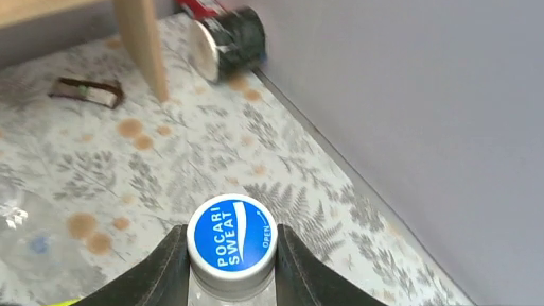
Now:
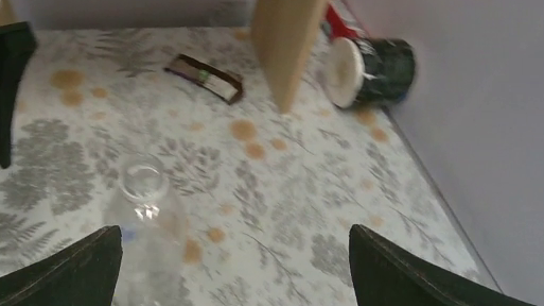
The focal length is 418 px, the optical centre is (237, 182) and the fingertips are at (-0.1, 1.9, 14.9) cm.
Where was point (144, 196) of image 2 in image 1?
[6, 206]
